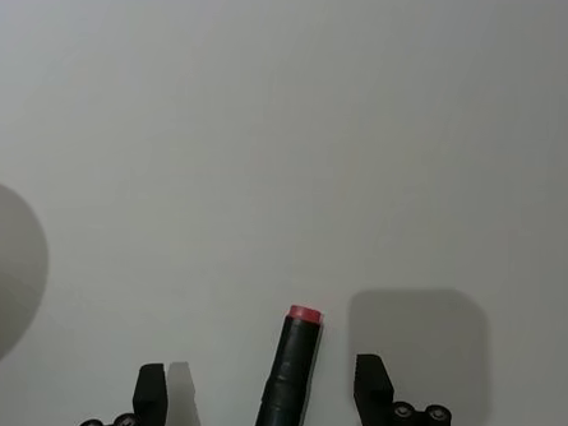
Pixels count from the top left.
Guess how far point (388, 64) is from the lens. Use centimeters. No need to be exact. About 25 centimeters.
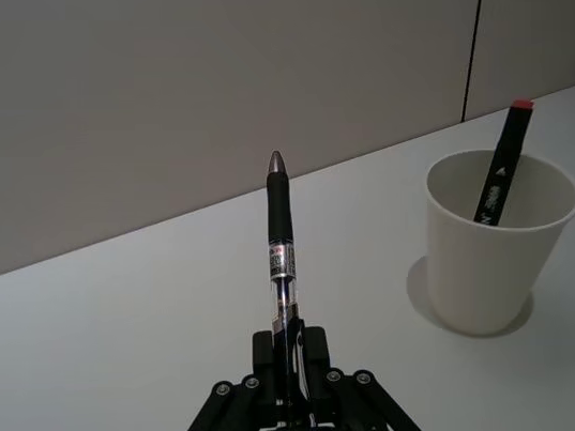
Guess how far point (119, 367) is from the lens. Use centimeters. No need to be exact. About 31 centimeters.
